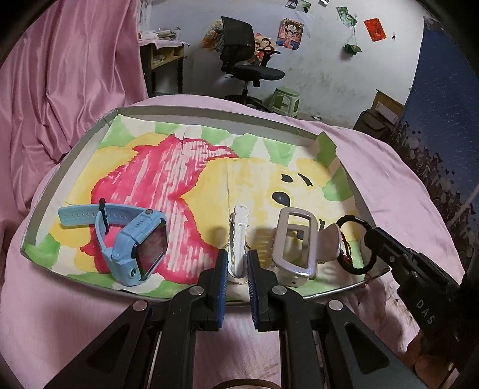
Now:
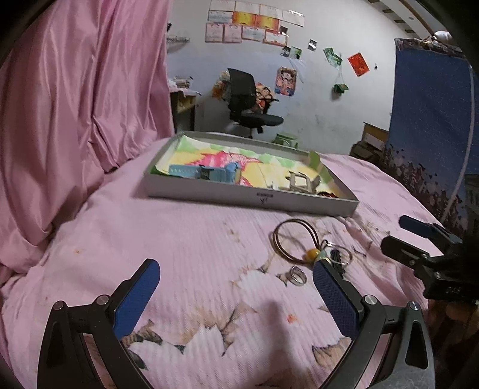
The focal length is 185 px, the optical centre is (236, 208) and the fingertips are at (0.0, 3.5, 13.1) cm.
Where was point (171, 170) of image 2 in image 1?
[63, 217]
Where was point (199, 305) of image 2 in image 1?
out of view
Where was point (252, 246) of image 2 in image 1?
out of view
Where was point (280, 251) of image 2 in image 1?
out of view
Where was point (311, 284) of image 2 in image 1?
out of view
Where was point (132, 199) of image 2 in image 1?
[17, 273]
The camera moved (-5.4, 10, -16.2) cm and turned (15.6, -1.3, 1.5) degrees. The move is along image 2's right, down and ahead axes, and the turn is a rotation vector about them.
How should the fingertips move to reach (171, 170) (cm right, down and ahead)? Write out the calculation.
Same point in image 1: (63, 217)
Lens distortion: too large to triangulate
Estimated depth ≈ 26.9 cm
Right of the camera ≈ -10.1 cm
Down from the camera ≈ -5.9 cm
From the fingertips = (right, down, depth) − fingertips = (-10.1, -5.9, 26.9) − (0.0, 3.5, 13.1) = (-10.1, -9.4, 13.8) cm
Between the fingers? no
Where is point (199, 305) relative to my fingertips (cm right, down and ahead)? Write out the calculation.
Same point in image 1: out of view, so can't triangulate
Estimated depth ≈ 11.2 cm
Right of the camera ≈ -2.5 cm
Down from the camera ≈ 6.6 cm
From the fingertips = (right, down, depth) − fingertips = (-2.5, 6.6, 11.2) − (0.0, 3.5, 13.1) = (-2.5, 3.1, -1.9) cm
Between the fingers? no
